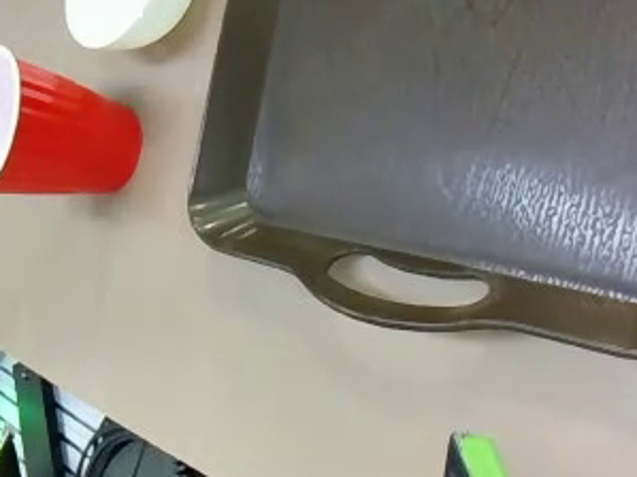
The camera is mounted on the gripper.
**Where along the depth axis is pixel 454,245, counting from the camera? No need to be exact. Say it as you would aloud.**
three hundred fifty-five millimetres

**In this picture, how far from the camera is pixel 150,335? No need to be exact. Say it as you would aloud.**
four hundred ninety-one millimetres

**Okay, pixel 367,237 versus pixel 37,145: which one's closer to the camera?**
pixel 367,237

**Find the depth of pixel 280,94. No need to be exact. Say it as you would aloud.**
four hundred thirty-four millimetres

